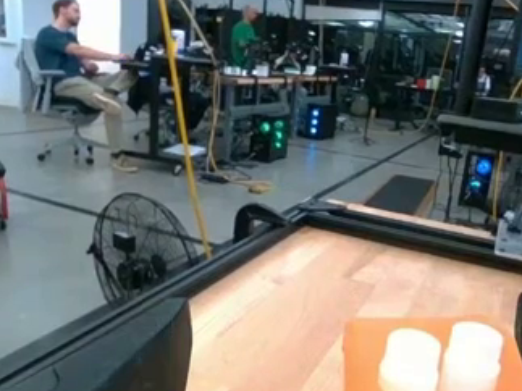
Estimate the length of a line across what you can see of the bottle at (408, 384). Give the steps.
Actual span ≈ 4.0 cm
Opposite edges: (378, 379), (435, 390)
Span in the image = √((435 − 378)² + (390 − 379)²) = 58 px
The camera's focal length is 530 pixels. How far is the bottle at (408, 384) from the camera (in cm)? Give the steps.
Distance = focal length × actual span / span in the image = 530 × 4.0 / 58 = 36.6 cm
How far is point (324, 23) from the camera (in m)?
5.322
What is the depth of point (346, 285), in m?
0.612
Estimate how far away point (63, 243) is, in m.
2.851
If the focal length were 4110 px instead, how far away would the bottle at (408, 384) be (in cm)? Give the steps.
Distance = focal length × actual span / span in the image = 4110 × 4.0 / 58 = 283.4 cm
